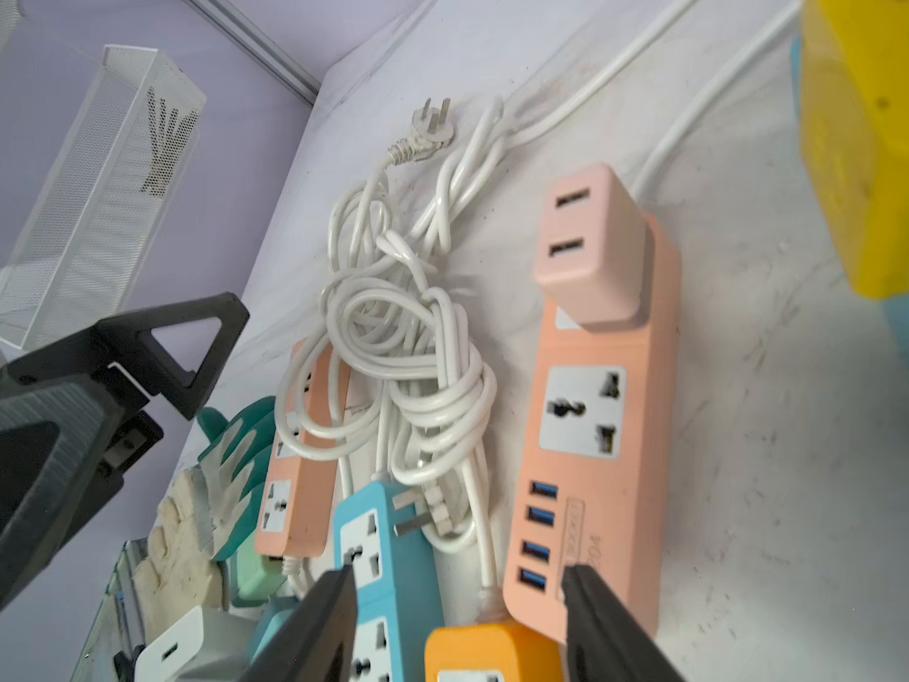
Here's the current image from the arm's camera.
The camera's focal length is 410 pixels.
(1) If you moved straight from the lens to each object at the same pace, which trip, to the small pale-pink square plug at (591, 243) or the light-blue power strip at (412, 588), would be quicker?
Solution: the small pale-pink square plug
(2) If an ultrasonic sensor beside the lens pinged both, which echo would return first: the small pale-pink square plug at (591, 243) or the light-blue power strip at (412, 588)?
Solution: the small pale-pink square plug
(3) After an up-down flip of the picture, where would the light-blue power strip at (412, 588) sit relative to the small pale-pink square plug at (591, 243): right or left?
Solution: left
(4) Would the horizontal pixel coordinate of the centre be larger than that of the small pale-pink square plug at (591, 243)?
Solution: no
